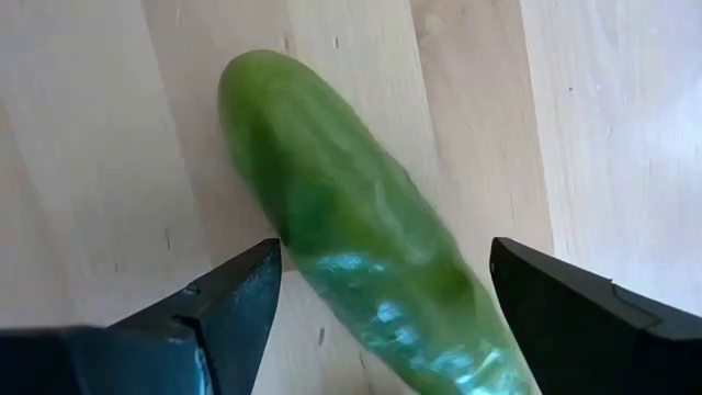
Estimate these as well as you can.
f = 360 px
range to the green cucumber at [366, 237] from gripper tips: 0.9 cm
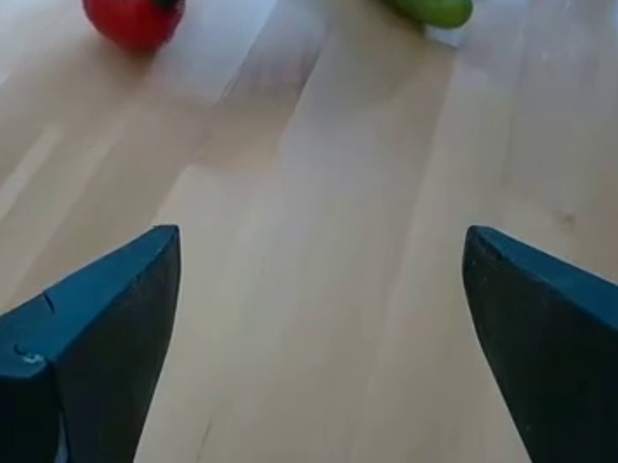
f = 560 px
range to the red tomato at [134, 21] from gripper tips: 29.9 cm
